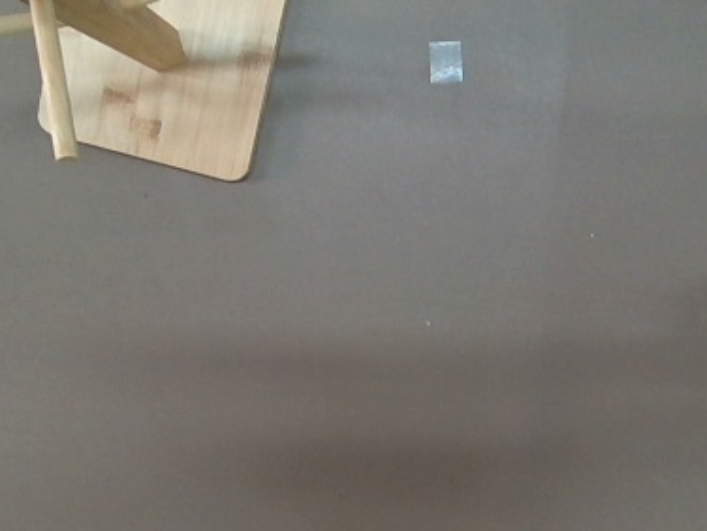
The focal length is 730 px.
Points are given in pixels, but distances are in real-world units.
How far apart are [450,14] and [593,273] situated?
0.745 ft

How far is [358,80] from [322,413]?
0.26 m

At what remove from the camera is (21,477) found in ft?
2.01

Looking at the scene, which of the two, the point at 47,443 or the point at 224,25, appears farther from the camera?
the point at 47,443

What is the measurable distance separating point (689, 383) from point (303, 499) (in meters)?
0.34

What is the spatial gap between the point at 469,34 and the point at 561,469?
35.5 centimetres

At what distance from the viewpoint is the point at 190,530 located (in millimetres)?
610

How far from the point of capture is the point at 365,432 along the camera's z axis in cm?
59.4

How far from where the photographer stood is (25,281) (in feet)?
1.96

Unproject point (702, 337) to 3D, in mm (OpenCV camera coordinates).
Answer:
(285, 59, 574)

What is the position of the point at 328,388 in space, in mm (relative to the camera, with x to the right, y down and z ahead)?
(-20, 101, 592)

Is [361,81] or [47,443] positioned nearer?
[361,81]

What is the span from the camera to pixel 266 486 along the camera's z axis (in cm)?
60.3

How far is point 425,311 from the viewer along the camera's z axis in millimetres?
583

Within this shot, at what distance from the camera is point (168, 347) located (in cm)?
59.6

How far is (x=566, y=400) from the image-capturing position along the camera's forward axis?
0.58 metres

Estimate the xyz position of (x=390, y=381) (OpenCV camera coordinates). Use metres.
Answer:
(0.030, 0.095, 0.589)

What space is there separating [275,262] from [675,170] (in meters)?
0.32

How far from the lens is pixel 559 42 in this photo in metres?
0.56

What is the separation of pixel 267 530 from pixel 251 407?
109mm
